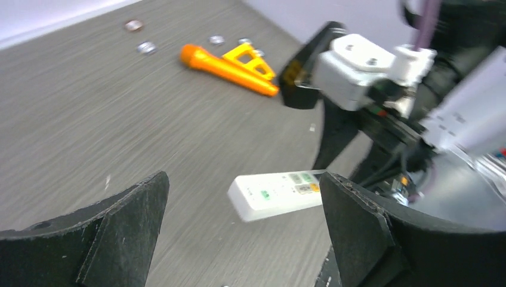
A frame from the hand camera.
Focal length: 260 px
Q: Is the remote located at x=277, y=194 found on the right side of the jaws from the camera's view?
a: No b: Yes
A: b
